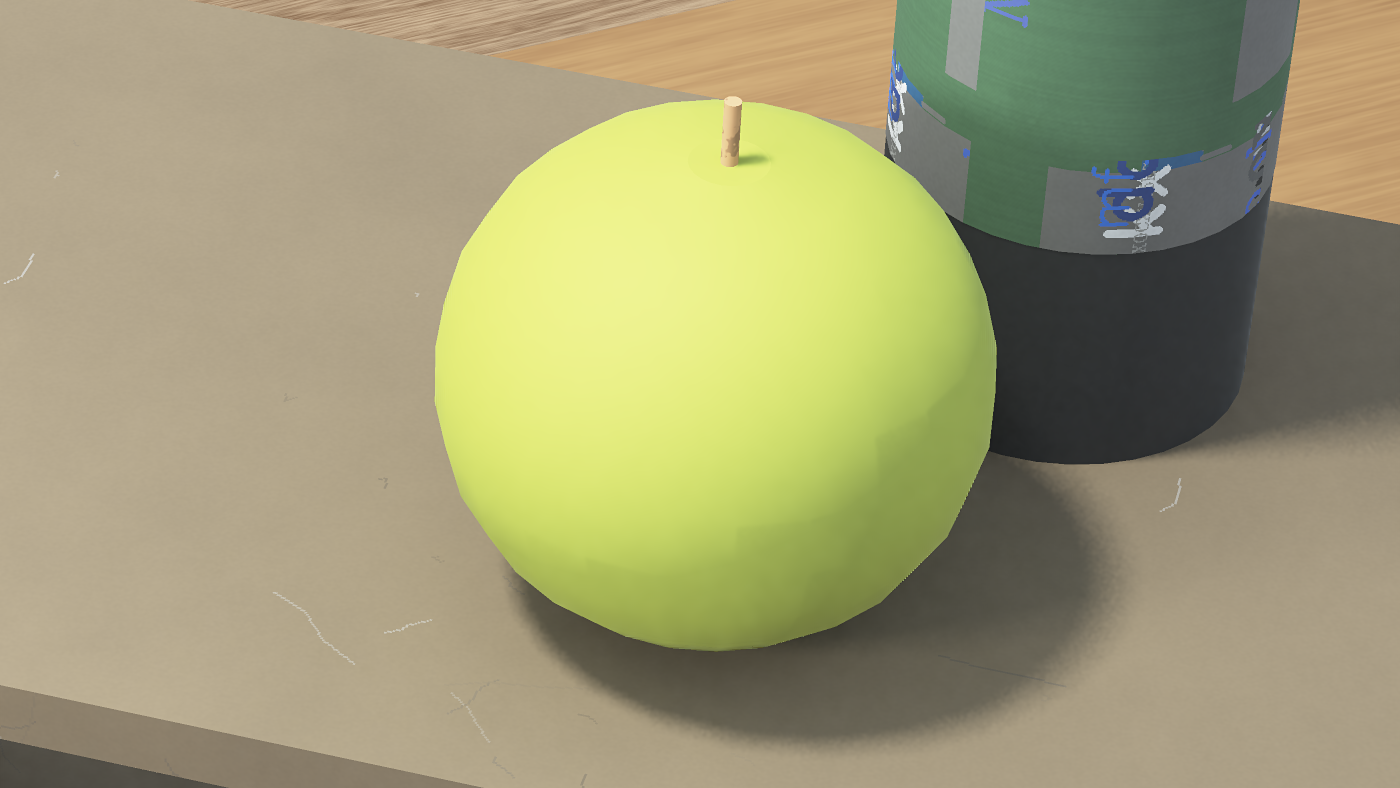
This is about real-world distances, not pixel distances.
Operator: What's the spatial distance between pixel <758, 219> and pixel <1381, 94>?
Robot: 87.5 cm
Operator: Which of these two is further from the camera: pixel <15, 96>, pixel <1381, 94>?
Robot: Pixel <1381, 94>
Operator: Along the viewing direction, how far away is pixel <758, 219>?
Robot: 65.1 cm
Operator: How far off is pixel <84, 559> from whoever took this picture?
Robot: 70.0 cm
Operator: What's the depth of pixel <1072, 90> in this frame?
Robot: 68.8 cm
Operator: Please estimate how far pixel <147, 681> lies from pixel <801, 395>.
Robot: 10.8 cm
